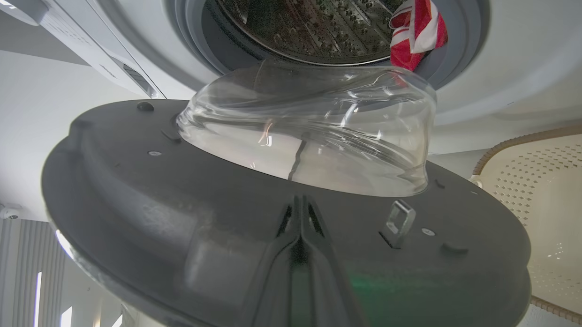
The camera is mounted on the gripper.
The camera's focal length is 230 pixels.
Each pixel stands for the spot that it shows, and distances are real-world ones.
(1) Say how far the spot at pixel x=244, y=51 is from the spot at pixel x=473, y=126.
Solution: About 38.8 centimeters.
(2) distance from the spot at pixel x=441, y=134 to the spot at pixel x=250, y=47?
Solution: roughly 39.4 centimeters
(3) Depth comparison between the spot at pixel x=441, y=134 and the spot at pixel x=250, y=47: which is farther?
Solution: Looks like the spot at pixel x=441, y=134.
